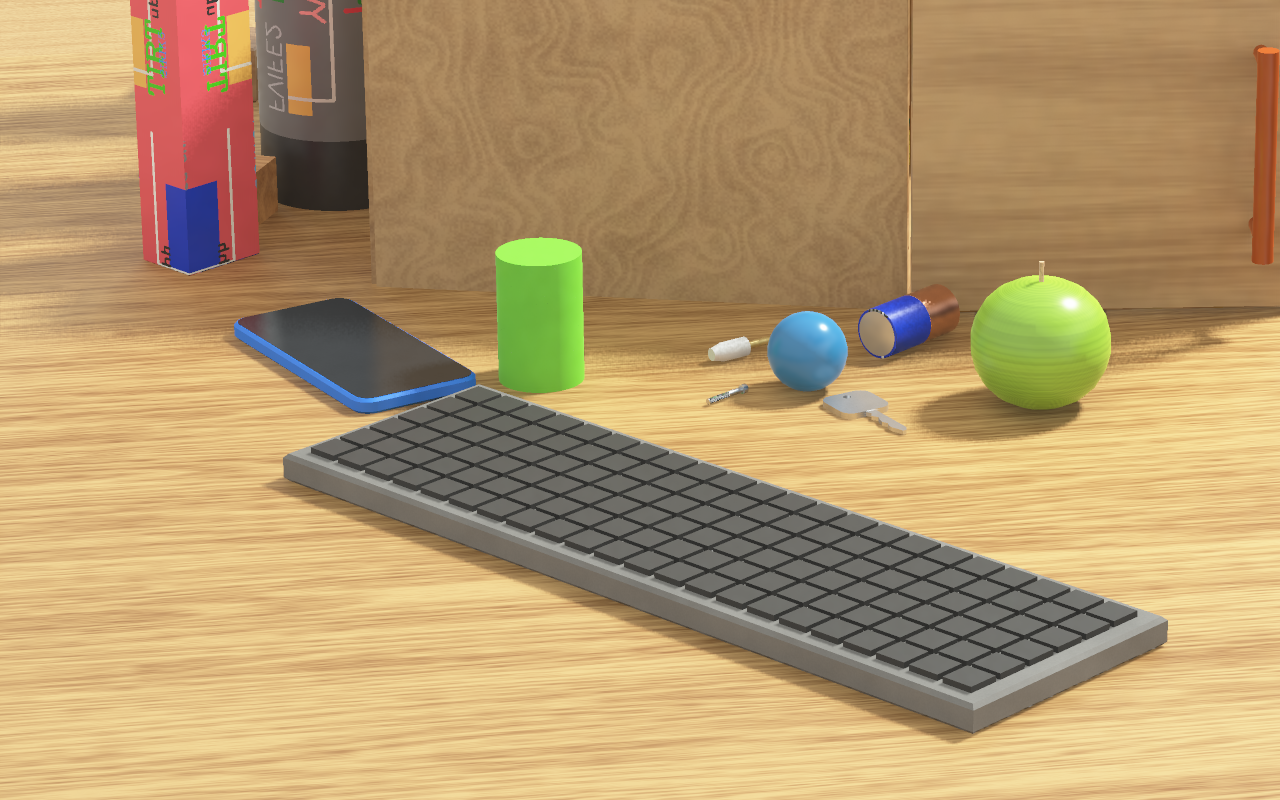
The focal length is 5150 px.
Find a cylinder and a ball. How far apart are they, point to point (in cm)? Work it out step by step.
Cylinder: at (540, 315), depth ≈ 254.7 cm
Ball: at (807, 351), depth ≈ 253.4 cm
Gap in the image plane ≈ 13.3 cm
Depth gap = 254.7 − 253.4 = 1.3 cm
Straight-line distance = √(gap in the image plane² + depth gap²) = √(13.3² + 1.3²) = 13.4 cm
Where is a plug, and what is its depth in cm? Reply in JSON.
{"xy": [735, 348], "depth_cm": 259.7}
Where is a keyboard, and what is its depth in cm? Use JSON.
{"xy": [732, 556], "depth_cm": 231.8}
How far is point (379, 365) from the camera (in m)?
2.58
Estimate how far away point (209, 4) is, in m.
2.70
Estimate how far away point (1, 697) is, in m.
2.22
